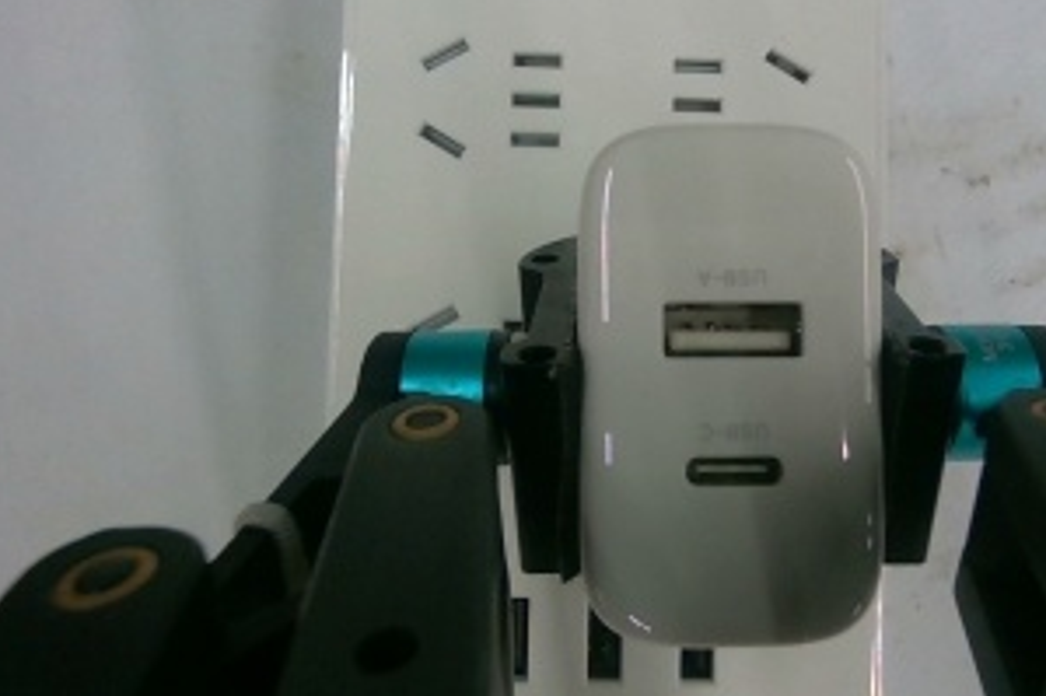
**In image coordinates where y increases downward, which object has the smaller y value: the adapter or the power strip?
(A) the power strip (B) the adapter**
(A)

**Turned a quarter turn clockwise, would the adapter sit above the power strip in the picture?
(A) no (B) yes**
(A)

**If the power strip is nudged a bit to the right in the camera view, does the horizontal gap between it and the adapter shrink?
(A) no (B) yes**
(B)

